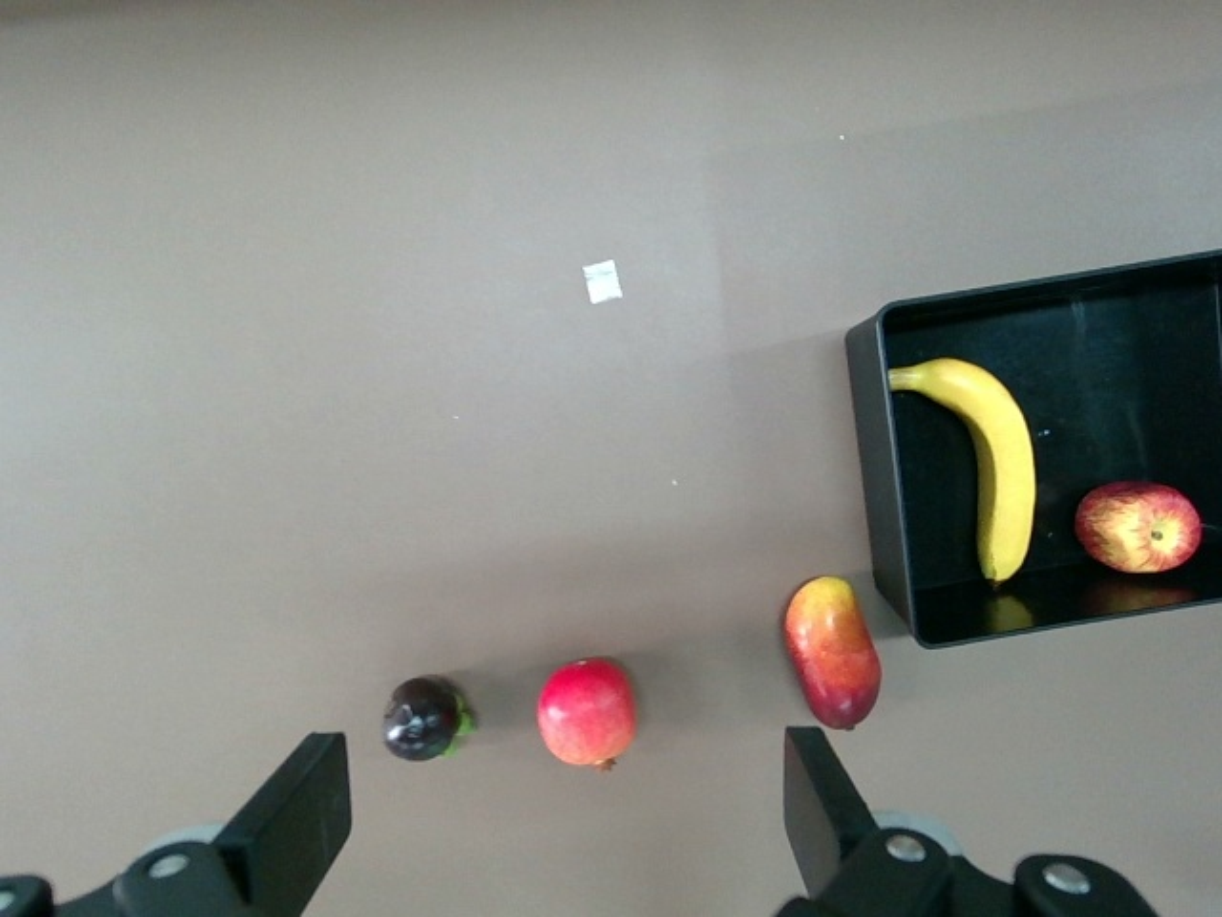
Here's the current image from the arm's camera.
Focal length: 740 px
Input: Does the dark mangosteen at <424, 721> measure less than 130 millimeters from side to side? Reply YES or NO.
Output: YES
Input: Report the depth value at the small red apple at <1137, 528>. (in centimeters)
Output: about 54.2 centimeters
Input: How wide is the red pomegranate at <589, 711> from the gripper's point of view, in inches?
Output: about 3.0 inches
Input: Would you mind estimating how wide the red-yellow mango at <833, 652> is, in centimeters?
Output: about 6.3 centimeters
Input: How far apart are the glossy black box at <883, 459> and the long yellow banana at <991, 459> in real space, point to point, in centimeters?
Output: about 10.4 centimeters
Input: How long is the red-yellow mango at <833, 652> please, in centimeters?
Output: about 11.2 centimeters
